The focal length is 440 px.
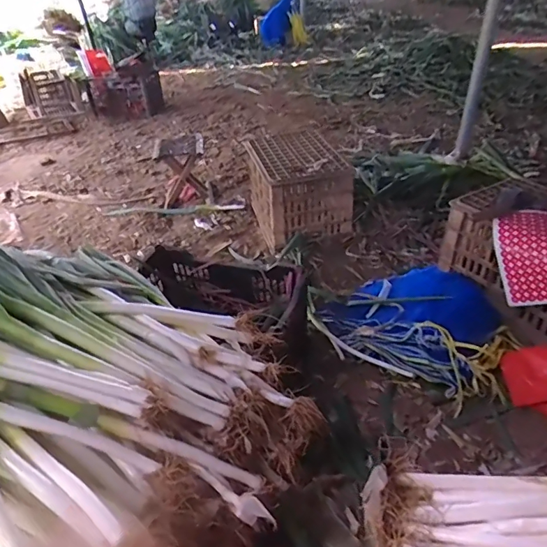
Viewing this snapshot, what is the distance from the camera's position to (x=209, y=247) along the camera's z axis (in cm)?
177.9

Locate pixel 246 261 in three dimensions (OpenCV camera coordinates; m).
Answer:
(-0.101, -0.046, 1.665)

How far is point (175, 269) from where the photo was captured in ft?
4.236

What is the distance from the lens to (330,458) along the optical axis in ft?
3.194

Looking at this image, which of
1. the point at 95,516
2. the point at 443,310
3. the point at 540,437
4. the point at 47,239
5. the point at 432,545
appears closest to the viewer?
the point at 95,516

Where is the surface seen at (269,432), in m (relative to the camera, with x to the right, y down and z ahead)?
(-0.007, 0.291, 0.812)

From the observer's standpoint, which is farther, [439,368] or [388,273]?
[388,273]

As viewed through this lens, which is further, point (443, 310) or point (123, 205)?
point (123, 205)

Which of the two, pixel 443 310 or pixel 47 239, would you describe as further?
pixel 47 239

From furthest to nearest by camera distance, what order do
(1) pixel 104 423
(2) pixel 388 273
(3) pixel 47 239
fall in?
(3) pixel 47 239, (2) pixel 388 273, (1) pixel 104 423

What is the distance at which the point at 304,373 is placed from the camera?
1156mm

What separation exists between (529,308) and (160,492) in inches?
43.05

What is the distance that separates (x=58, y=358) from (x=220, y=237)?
1191 millimetres

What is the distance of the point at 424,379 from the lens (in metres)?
1.161

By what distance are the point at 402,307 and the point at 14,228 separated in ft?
5.768

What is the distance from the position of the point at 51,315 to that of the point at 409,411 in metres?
0.849

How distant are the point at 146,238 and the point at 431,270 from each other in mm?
1131

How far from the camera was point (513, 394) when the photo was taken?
3.619 ft

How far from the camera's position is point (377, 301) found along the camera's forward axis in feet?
4.536

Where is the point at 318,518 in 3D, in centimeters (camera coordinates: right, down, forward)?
(8.9, 48.4, 87.7)

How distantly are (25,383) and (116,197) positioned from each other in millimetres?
1681

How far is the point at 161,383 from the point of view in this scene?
0.741m

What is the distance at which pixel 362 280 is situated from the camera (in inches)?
61.52
